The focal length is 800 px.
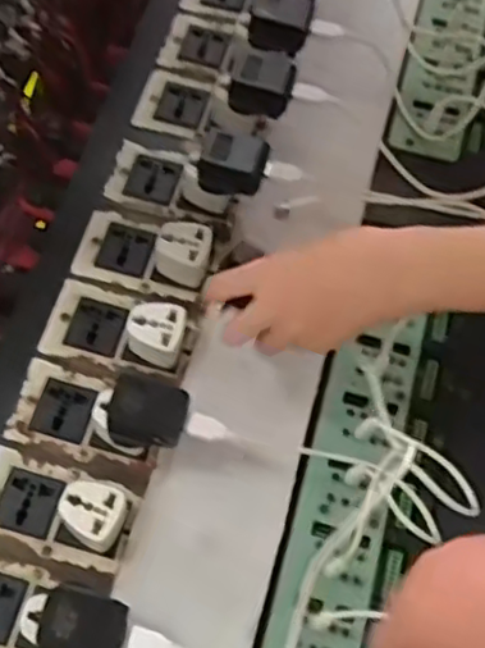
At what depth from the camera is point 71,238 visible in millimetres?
644

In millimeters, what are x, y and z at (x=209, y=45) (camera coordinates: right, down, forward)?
(-30, -241, 722)

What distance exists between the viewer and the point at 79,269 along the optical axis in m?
0.605

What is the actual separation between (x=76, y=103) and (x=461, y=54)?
0.342 metres

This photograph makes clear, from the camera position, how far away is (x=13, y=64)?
70.6 cm

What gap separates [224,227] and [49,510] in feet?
0.829

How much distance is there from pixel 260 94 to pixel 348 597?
0.375m

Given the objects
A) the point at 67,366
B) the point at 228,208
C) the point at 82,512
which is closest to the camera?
the point at 82,512

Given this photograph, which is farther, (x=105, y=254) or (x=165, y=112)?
(x=165, y=112)

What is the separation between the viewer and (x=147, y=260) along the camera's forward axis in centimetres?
61.3

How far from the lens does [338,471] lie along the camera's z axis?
1.805 feet

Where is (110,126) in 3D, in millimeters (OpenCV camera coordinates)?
(-113, -168, 694)

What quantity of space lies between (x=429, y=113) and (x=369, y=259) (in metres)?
0.289

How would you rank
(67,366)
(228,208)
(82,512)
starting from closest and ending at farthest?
(82,512)
(67,366)
(228,208)

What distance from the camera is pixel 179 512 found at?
0.509 metres

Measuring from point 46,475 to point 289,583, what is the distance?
176mm

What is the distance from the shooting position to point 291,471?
53.7 centimetres

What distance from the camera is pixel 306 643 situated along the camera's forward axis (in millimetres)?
494

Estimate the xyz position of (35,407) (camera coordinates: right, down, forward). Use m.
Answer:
(-0.145, 0.058, 0.549)

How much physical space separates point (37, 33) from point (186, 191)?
0.223m

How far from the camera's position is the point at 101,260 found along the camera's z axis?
61.0 centimetres

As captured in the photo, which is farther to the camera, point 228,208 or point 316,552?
point 228,208
